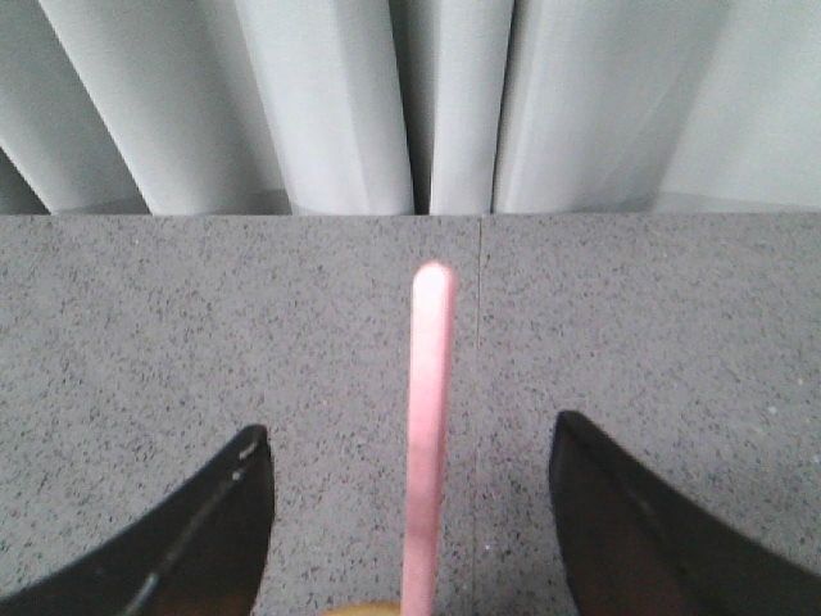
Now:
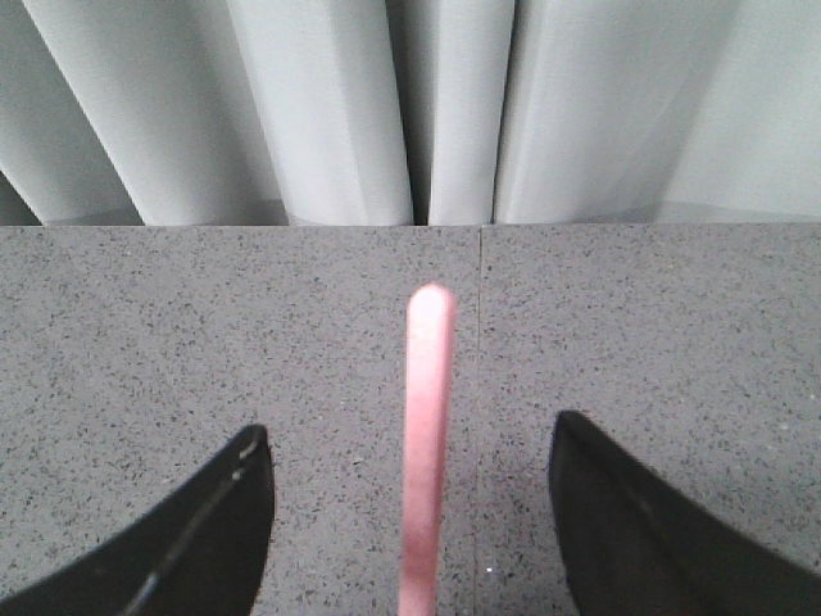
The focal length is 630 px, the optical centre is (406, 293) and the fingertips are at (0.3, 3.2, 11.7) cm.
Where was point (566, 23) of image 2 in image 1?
[563, 16]
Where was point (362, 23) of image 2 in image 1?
[365, 17]
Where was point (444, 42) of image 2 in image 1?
[445, 35]
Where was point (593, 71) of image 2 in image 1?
[590, 62]
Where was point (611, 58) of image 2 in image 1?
[607, 49]
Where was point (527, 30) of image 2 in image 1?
[526, 22]
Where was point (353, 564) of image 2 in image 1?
[357, 542]
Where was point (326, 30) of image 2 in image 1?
[330, 24]
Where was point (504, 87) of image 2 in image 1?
[504, 79]
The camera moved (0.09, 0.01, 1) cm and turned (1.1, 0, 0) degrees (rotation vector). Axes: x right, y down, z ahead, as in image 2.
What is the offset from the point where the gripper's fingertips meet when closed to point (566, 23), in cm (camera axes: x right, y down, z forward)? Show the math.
Same point in image 1: (563, 16)
Lens distortion: small
Without the rotation = (563, 16) rotated by (-1.1, 0, 0) degrees = (562, 30)
Shift in y = 30 - 23 = 7 px, too small to triangulate
Depth ≈ 29.8 cm
Right of the camera ≈ 7.5 cm
Down from the camera ≈ -12.6 cm
From the fingertips = (right, down, depth) - fingertips = (7.5, -12.6, 29.8) - (0.3, 3.2, 11.7) = (7.2, -15.8, 18.1) cm
If I closed now, would that point be between the fingertips? no
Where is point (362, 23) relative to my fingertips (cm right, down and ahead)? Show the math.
Same point in image 1: (365, 17)
Lens distortion: small
Without the rotation = (365, 17) rotated by (-1.1, 0, 0) degrees = (365, 31)
Shift in y = 31 - 23 = 8 px, too small to triangulate
Depth ≈ 31.3 cm
Right of the camera = (x - centre x) · depth / focal length = (362 - 406) · 31.3 / 630 = -2.2 cm
Down from the camera = (y - centre y) · depth / focal length = (23 - 293) · 31.3 / 630 = -13.4 cm
From the fingertips = (right, down, depth) - fingertips = (-2.2, -13.4, 31.3) - (0.3, 3.2, 11.7) = (-2.5, -16.6, 19.6) cm
If I closed now, would that point be between the fingertips? no
